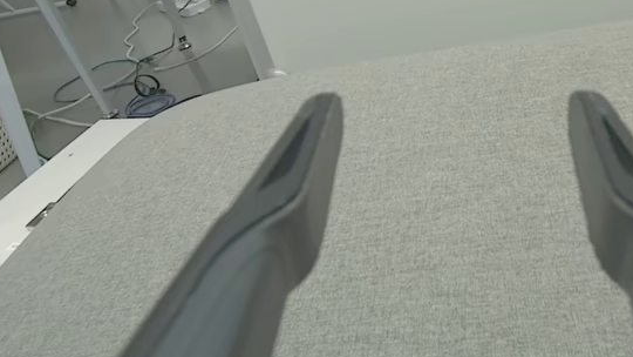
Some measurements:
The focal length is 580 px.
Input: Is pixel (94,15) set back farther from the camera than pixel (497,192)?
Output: yes
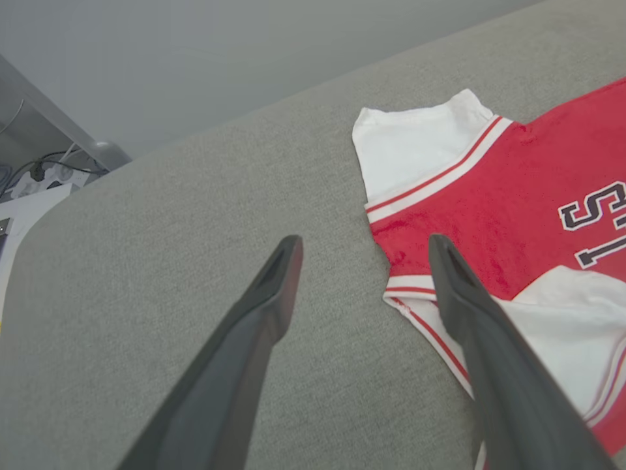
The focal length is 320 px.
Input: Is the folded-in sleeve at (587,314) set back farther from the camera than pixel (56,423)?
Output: no
